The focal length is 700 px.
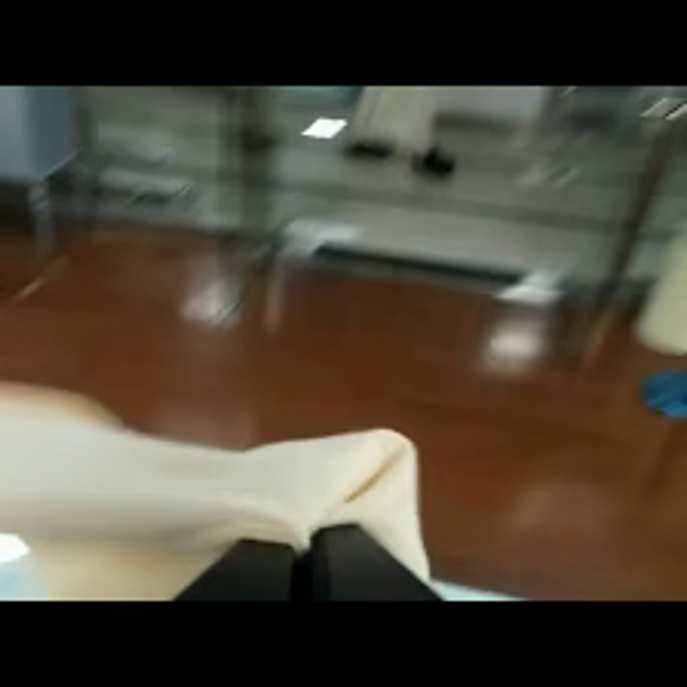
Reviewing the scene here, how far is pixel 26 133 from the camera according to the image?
2363mm

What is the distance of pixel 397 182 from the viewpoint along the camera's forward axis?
2553 millimetres

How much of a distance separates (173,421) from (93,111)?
1.342 meters

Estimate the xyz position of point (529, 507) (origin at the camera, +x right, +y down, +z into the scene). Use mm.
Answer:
(584, 317, 1778)

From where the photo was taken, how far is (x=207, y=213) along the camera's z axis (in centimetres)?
274.8

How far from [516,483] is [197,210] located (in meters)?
1.620

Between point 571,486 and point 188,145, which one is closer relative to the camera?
point 571,486

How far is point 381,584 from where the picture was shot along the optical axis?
138 mm

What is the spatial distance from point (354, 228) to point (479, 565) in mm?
1470

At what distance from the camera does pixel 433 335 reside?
7.761 feet

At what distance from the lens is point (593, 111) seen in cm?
228.3

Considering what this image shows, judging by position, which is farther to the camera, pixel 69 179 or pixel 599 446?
pixel 69 179

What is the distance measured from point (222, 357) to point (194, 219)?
32.35 inches

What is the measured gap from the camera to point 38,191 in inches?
103.34

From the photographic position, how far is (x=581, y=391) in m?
2.172

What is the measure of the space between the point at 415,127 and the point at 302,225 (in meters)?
0.552

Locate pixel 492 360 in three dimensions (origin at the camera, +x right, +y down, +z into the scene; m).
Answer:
(0.629, -0.072, 2.279)

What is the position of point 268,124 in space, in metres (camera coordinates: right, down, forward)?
(-0.106, -0.922, 2.508)

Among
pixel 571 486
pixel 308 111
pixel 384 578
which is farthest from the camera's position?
pixel 308 111

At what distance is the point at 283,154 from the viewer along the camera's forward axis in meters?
2.572

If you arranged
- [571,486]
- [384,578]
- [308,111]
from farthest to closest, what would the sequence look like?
1. [308,111]
2. [571,486]
3. [384,578]

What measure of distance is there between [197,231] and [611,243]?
5.076 feet

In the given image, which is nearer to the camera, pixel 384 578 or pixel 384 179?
pixel 384 578
